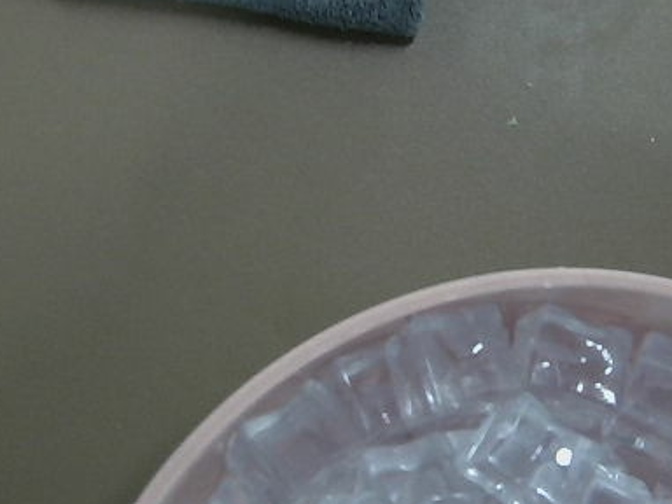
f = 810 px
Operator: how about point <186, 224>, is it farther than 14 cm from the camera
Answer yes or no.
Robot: Yes
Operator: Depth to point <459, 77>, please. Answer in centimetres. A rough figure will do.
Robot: 26 cm
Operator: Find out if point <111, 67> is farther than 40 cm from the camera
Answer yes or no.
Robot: No
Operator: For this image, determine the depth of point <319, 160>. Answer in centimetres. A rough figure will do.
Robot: 26 cm
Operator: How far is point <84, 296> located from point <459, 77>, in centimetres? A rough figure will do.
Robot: 14 cm
